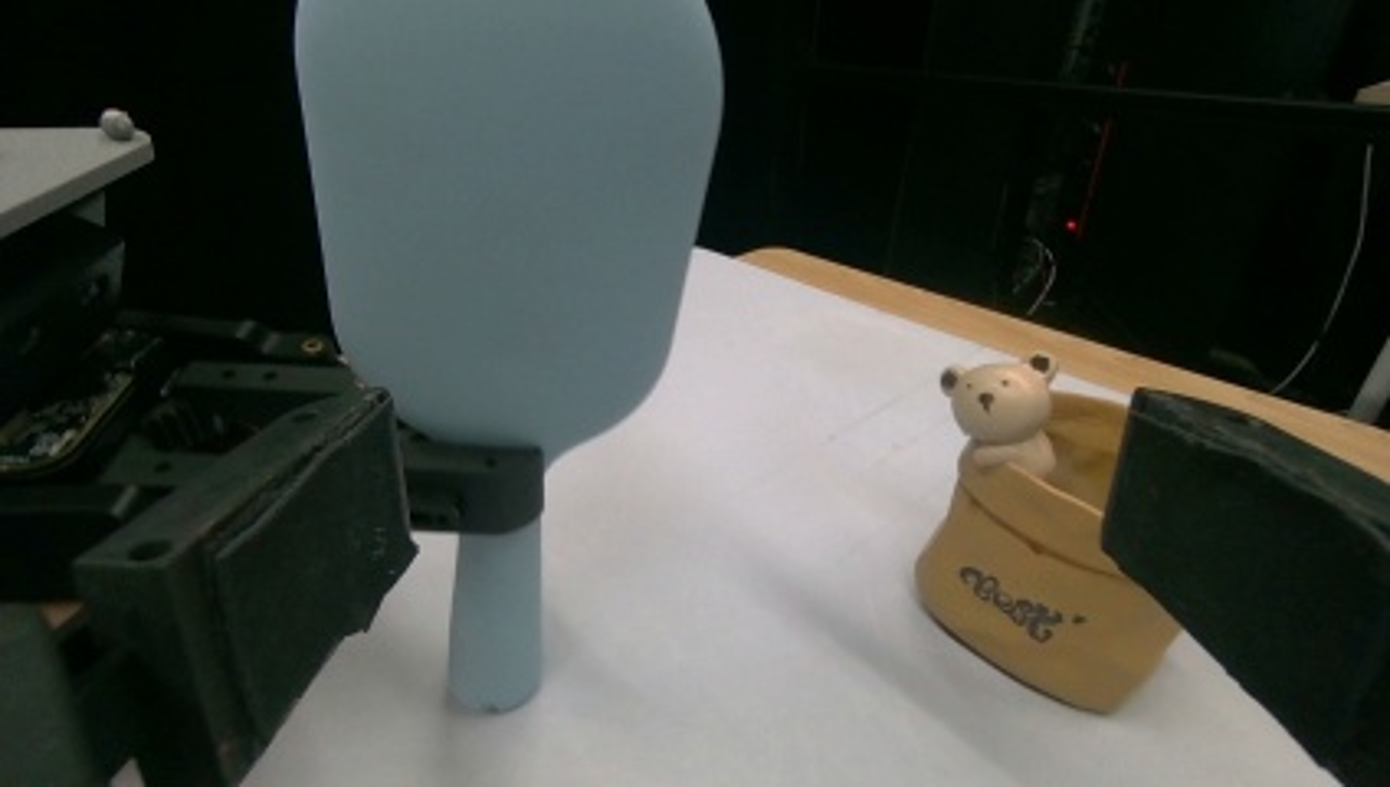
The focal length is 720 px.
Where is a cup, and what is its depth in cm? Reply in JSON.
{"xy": [1034, 575], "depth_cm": 21.2}
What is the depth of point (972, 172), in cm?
144.0
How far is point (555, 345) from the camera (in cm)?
15.3
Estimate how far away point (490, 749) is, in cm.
21.9
